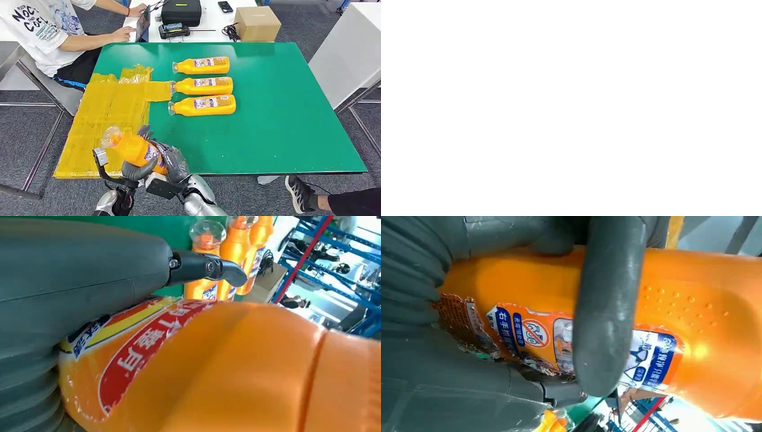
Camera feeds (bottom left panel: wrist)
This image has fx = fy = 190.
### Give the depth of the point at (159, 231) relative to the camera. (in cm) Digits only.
29.4

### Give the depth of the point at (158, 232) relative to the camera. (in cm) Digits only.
29.2

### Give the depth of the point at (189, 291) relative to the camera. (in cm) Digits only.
40.3

